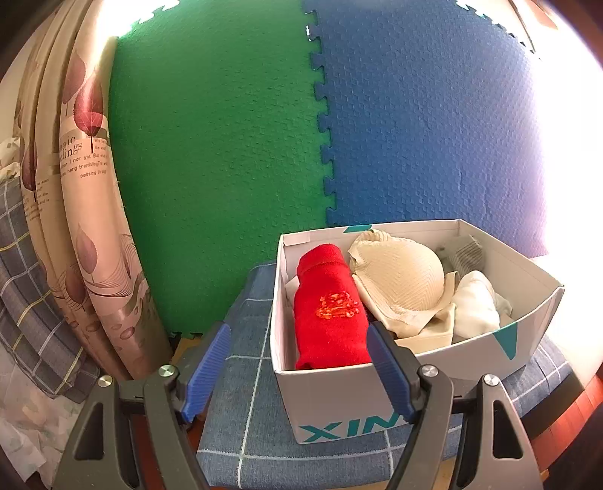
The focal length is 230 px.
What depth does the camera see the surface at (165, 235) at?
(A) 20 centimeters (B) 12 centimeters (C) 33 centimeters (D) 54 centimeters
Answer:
D
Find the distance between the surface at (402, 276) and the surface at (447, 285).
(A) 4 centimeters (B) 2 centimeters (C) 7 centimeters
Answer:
C
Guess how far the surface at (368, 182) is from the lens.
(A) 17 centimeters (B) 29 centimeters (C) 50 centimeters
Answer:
C
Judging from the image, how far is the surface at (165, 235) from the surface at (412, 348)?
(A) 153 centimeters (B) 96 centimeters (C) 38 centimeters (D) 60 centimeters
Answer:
D
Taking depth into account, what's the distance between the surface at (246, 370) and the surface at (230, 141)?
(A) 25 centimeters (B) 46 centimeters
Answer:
B
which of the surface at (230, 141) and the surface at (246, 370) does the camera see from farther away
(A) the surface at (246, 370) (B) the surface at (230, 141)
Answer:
B
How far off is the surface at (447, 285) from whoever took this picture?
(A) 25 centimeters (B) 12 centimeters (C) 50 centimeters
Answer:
A
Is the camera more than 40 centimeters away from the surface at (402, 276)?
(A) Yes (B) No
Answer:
B
